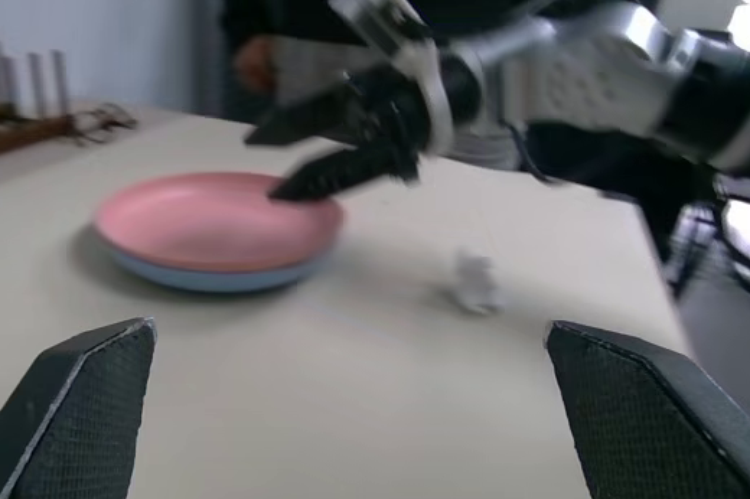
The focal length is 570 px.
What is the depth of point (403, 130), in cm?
34.7
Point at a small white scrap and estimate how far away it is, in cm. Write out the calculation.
Location: (475, 290)
Edges: (454, 279), (499, 286)
Size in the image = sqrt((499 - 454)**2 + (286 - 279)**2) = 46 px
True size ~ 3.3 cm
Distance from the camera = focal length * true size / size in the image = 570 * 3.3 / 46 = 40.9 cm
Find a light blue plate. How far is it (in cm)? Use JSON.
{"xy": [218, 283], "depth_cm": 37.1}
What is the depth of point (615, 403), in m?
0.08
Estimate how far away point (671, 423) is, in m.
0.07
